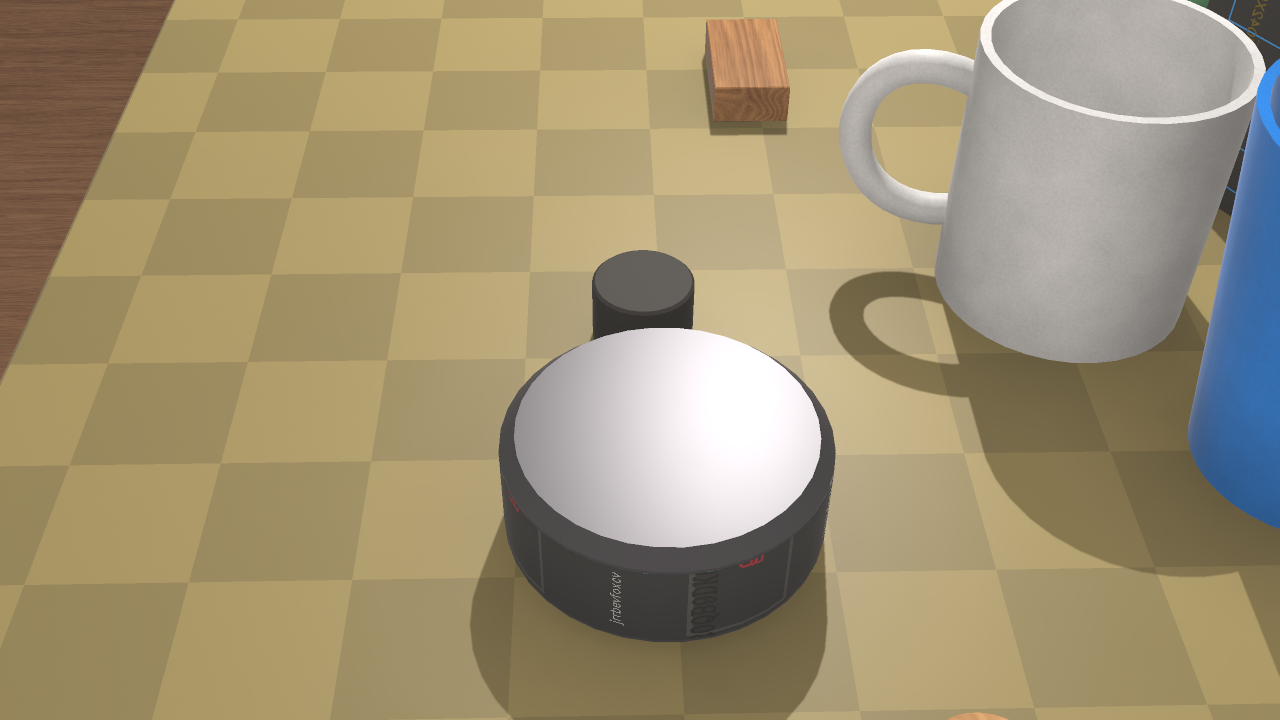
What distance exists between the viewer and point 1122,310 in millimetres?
404

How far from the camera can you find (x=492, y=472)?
382mm

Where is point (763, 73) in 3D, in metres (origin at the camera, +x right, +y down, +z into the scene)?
(0.046, -0.106, 0.511)

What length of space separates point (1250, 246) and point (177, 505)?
28.3 cm

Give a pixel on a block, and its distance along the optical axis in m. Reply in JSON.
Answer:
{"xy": [746, 70], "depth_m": 0.512}

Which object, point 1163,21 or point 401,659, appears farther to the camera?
point 1163,21

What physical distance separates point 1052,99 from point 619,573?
0.565ft

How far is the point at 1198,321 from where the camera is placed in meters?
0.432

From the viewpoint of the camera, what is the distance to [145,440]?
390 millimetres

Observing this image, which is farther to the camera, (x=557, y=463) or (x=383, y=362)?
(x=383, y=362)

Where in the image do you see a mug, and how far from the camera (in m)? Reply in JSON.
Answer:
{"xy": [1069, 181], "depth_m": 0.377}

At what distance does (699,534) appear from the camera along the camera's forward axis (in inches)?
12.63

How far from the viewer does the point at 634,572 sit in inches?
12.55

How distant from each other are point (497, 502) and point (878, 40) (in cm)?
28.4

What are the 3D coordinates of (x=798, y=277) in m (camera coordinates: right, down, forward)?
(0.051, -0.027, 0.446)

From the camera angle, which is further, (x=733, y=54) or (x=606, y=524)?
(x=733, y=54)

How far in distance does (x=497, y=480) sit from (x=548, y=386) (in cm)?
3.8

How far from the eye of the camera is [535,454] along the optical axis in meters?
0.339

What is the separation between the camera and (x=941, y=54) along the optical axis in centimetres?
40.4
